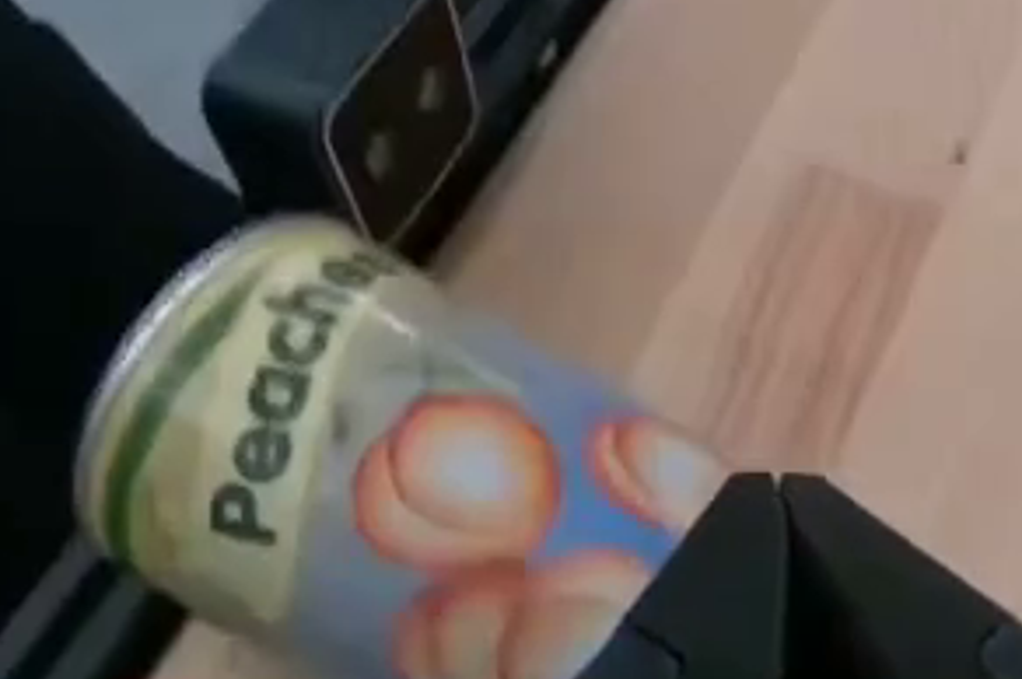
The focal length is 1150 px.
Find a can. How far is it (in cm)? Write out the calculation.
Position in the image: (393, 491)
Edge pixels: (269, 641), (484, 318)
Apparent span = √((484 − 269)² + (641 − 318)²) = 388 px
Physical span ≈ 5.8 cm
Distance = focal length × physical span / apparent span = 1150 × 5.8 / 388 = 17.2 cm
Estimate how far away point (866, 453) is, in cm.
23.2
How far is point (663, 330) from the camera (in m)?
0.24
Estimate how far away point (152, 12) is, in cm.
126.0
